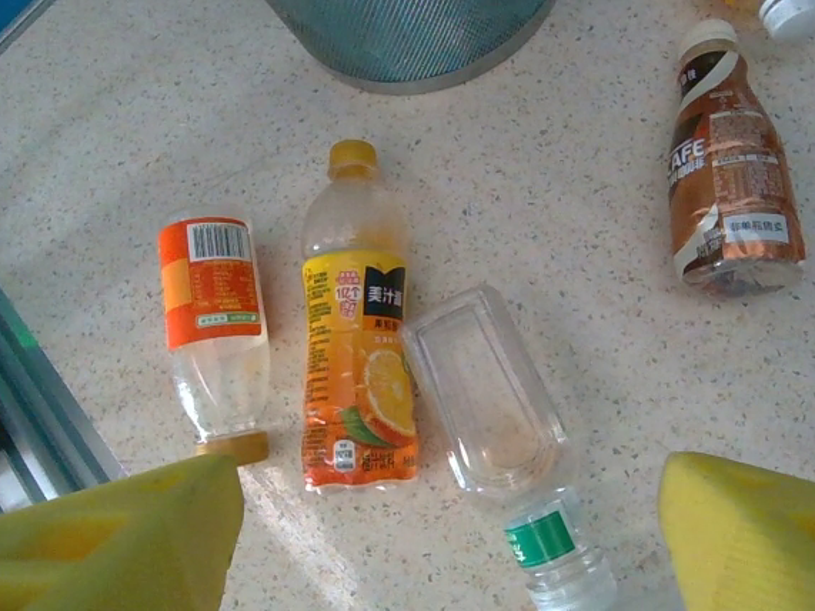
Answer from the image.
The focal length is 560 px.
<question>Toward the brown bottle @ (731, 176): must the orange juice bottle @ (356, 369) shift left or right in the frame?</question>
<answer>right</answer>
<question>Looking at this image, if the gripper moves 0.4 metres forward, will the fingertips travel beyond the orange juice bottle @ (356, 369)?</question>
<answer>yes</answer>
